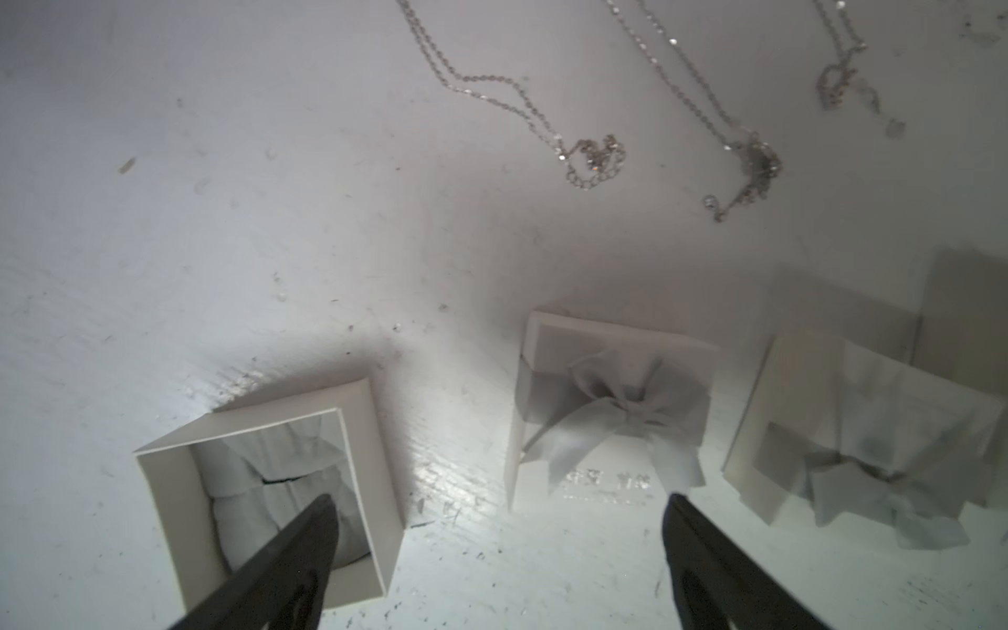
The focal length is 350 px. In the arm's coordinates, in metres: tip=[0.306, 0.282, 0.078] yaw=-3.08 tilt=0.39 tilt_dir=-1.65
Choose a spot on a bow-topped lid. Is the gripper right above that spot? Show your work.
Bow-topped lid: pixel (610, 403)
Going straight down, the gripper lands at: (494, 418)
Gap right in the image ≈ 0.042 m
Gap up in the image ≈ 0.016 m
Image right, in the arm's axes = (cos(yaw), sin(yaw)) = (cos(-3.08), sin(-3.08)) = (-0.998, -0.062)
Image up, in the arm's axes = (-sin(yaw), cos(yaw)) = (0.062, -0.998)
Move = gap right × image right + gap up × image up = 0.042 × (-0.998, -0.062) + 0.016 × (0.062, -0.998) = (-0.041, -0.019) m
Target = tip + move = (0.306, 0.282) + (-0.041, -0.019) = (0.265, 0.263) m
Distance to move = √((-0.041)² + (-0.019)²) = 0.045 m
Lined up (within 0.02 m)? 0.045 ≥ 0.02, so no
